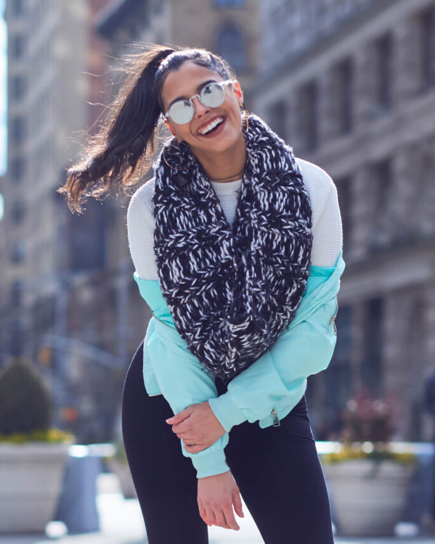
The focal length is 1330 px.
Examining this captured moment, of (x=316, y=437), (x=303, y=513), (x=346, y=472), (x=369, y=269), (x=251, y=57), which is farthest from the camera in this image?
(x=251, y=57)

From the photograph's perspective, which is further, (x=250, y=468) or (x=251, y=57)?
(x=251, y=57)

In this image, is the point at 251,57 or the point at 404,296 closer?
the point at 404,296

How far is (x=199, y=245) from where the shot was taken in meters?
3.36

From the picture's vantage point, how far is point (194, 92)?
344 centimetres

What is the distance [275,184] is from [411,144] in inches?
1362

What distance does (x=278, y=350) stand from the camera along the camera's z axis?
3.33 meters

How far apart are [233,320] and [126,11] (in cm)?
7420

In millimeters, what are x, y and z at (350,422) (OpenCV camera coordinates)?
(1225, 1388, 12290)

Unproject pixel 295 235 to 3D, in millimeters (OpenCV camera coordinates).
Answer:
(196, -92, 3355)

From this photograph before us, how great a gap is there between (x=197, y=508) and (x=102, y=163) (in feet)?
3.14

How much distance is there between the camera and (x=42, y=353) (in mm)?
56317

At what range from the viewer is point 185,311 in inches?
130

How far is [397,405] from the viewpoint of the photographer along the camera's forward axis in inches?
1433

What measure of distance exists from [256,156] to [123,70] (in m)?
0.68

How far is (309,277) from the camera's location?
3.43 meters

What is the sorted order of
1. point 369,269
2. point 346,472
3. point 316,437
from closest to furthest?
point 346,472 < point 316,437 < point 369,269

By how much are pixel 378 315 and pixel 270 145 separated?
3695 centimetres

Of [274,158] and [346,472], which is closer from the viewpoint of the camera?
[274,158]

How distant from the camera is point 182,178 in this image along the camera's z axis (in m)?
3.50

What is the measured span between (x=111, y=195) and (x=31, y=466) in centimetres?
823

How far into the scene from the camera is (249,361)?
3.36m

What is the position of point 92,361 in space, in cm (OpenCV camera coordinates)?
(-745, 534, 7930)
